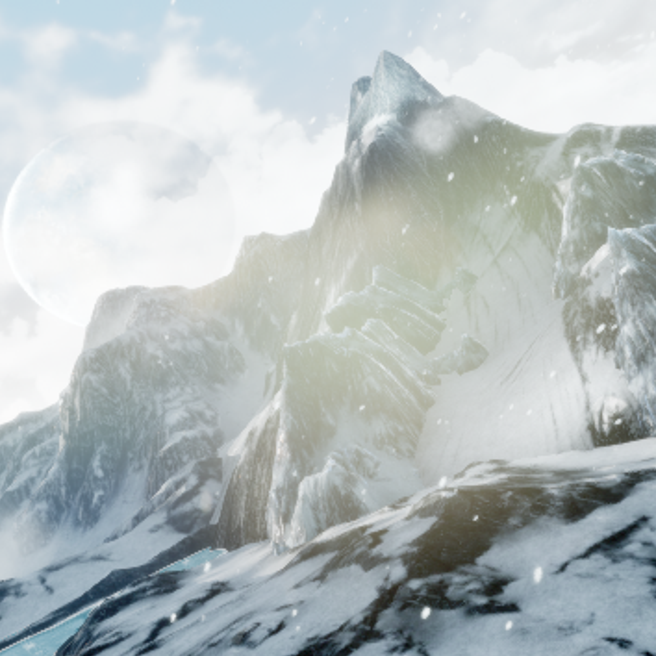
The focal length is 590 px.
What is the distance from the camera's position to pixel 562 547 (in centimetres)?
1032

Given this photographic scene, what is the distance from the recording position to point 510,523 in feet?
38.9

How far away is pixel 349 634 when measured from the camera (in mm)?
9780

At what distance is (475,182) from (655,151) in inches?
472

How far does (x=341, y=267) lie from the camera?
143 feet

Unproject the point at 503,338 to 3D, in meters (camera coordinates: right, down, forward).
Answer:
(7.99, 0.31, 28.38)

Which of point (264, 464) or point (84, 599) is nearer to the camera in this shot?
point (264, 464)

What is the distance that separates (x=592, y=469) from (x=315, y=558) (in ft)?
23.3

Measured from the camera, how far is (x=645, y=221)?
26.6 meters

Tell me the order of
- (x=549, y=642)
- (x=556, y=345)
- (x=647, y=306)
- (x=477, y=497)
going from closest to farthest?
(x=549, y=642) → (x=477, y=497) → (x=647, y=306) → (x=556, y=345)

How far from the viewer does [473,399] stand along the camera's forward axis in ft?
80.9

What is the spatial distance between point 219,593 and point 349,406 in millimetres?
9357

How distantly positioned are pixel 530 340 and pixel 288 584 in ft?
50.7

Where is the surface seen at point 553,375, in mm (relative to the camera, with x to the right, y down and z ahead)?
(7954, 1546, 22209)

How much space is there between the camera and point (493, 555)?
10.9m

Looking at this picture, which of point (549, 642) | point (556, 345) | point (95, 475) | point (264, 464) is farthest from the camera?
point (95, 475)

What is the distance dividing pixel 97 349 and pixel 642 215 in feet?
209

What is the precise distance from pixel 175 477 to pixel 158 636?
34.6 metres

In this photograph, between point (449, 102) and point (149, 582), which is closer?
point (149, 582)

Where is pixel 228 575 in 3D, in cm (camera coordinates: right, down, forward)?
(-364, 869, 2205)

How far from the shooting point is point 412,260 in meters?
40.7

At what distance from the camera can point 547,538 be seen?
10.9 metres

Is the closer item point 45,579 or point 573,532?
point 573,532
